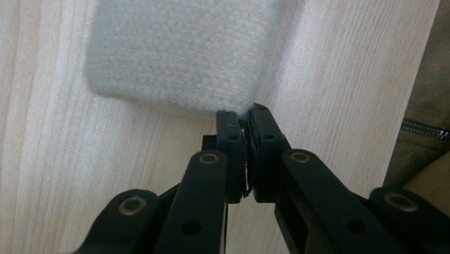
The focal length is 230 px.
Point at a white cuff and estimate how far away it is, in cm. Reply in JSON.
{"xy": [175, 54], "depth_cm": 10.4}
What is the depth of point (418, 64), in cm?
13.8
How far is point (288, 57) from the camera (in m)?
0.131
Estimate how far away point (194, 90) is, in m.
0.107
